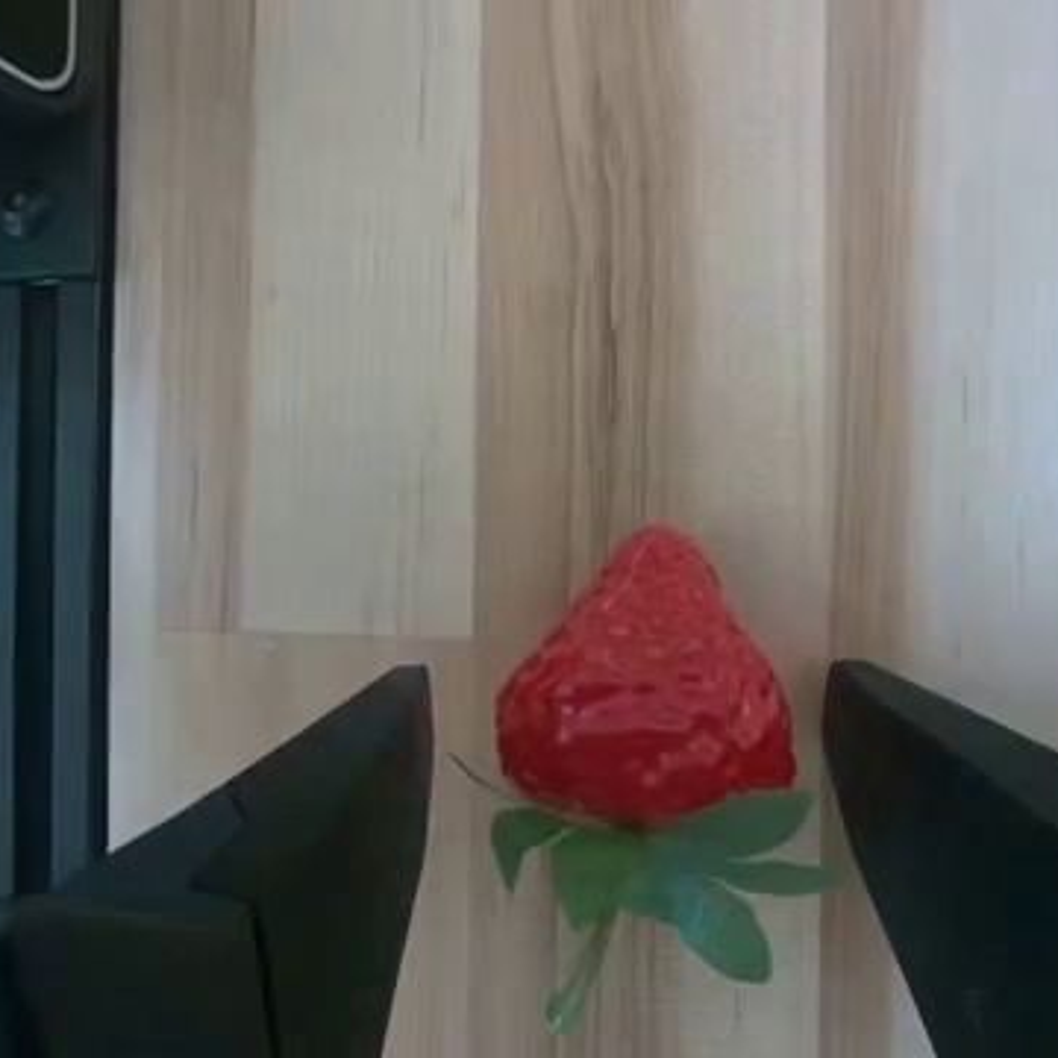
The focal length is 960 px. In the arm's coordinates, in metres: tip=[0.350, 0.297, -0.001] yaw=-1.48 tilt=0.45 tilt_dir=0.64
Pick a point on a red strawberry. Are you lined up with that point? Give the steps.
Red strawberry: at (645, 721)
Going straight down, the gripper lands at: (634, 699)
Gap right in the picture ≈ 0.004 m
Gap up in the picture ≈ 0.001 m
Picture right, in the arm's axes = (cos(yaw), sin(yaw)) = (cos(-1.48), sin(-1.48)) = (0.091, -0.996)
Picture up, in the arm's axes = (-sin(yaw), cos(yaw)) = (0.996, 0.091)
Move = gap right × picture right + gap up × picture up = 0.004 × (0.091, -0.996) + 0.001 × (0.996, 0.091) = (0.001, -0.004) m
New position = tip + move = (0.350, 0.297) + (0.001, -0.004) = (0.351, 0.293) m
Length of the move = √(0.001² + (-0.004)²) = 0.004 m
Lined up (within 0.02 m)? 0.004 < 0.02, so yes
